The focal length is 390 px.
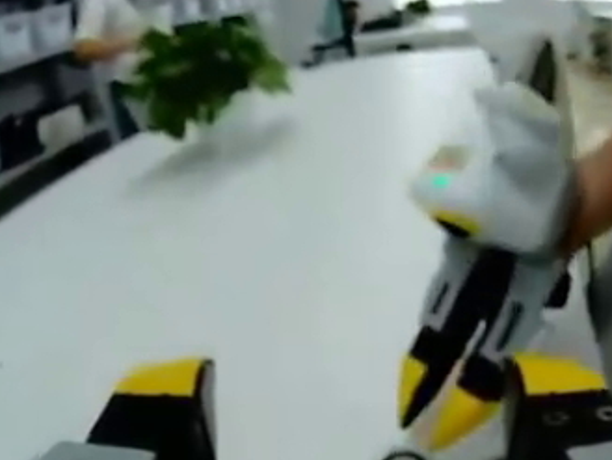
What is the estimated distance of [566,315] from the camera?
27.0cm

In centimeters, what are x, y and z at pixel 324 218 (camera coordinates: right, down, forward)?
(2.4, -1.4, 50.6)

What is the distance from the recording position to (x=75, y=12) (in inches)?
76.23

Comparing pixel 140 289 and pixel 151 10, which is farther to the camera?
pixel 151 10

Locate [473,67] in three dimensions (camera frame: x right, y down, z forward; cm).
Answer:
(55.5, -53.3, 115.4)

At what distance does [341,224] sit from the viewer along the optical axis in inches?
19.15

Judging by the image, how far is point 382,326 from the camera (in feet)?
1.066

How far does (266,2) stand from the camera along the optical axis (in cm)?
399.5

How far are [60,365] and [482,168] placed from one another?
0.426m

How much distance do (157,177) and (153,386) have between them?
2.557ft

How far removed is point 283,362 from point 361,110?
74.3 cm

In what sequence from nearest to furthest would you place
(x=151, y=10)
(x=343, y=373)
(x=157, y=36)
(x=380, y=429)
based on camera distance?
(x=380, y=429), (x=343, y=373), (x=157, y=36), (x=151, y=10)

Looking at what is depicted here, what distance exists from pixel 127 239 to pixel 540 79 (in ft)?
3.069

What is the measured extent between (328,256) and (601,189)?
297 millimetres

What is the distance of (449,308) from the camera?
0.225m

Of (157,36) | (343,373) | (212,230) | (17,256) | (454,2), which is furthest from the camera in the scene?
(454,2)

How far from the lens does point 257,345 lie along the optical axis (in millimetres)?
338

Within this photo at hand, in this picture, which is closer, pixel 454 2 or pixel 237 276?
pixel 237 276

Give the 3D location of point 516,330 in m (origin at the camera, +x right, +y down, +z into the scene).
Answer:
(0.107, 0.056, 0.181)

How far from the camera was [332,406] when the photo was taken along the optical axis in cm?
26.8

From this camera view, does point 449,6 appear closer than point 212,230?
No

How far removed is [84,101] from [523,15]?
4.689 m

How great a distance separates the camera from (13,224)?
2.510 ft
